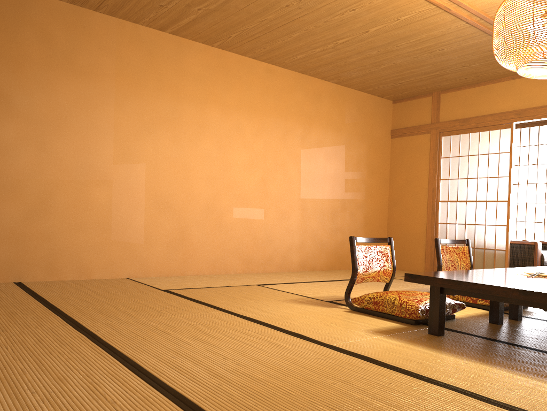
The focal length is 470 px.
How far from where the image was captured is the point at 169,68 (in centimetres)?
489

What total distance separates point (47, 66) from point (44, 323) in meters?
2.56

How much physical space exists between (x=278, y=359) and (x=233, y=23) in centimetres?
348

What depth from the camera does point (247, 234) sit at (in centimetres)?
552

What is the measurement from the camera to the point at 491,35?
4473mm

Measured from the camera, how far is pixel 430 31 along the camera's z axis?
14.8ft

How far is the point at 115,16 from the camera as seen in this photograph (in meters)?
4.52

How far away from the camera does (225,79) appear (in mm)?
5301

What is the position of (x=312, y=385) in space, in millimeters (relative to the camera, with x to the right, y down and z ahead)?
(151, 666, 1851)

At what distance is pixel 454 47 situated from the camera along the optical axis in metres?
4.88

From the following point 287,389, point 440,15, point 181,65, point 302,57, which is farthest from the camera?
point 302,57

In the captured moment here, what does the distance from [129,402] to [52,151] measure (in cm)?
324

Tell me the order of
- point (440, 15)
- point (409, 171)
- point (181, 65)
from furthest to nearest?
point (409, 171) > point (181, 65) > point (440, 15)

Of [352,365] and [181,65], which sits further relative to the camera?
[181,65]

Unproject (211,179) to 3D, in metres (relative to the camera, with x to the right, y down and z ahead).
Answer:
(-0.69, -0.40, 5.21)

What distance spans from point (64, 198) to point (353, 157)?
3843mm

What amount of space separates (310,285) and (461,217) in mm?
6075

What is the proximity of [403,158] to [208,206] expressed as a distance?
3197 millimetres

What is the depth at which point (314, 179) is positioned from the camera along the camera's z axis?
20.2 ft

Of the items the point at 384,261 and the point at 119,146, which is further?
the point at 119,146

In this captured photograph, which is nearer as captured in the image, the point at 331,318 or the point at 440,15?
the point at 331,318

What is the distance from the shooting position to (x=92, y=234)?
4446mm

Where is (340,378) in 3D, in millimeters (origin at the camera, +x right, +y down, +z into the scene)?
(274, 670, 1950)
